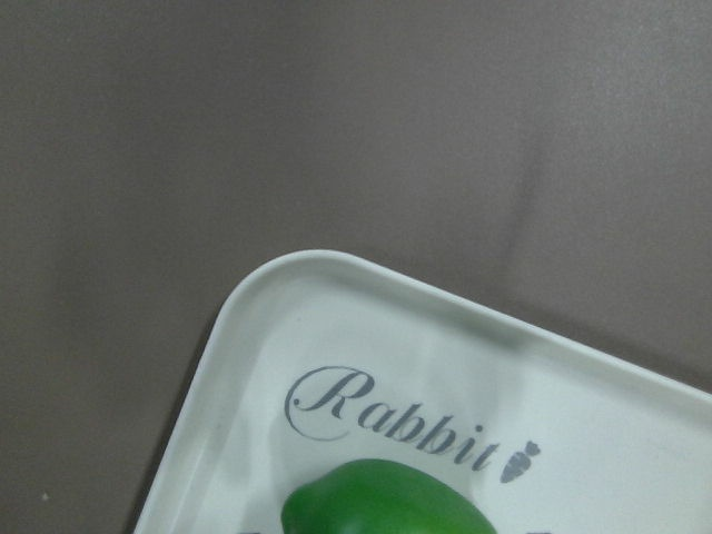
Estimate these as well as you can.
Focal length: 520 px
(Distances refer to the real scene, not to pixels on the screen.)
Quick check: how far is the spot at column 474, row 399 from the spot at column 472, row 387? Approximately 0.4 centimetres
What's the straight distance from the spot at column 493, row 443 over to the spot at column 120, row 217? Approximately 15.5 centimetres
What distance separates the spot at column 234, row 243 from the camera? Approximately 18.5 centimetres
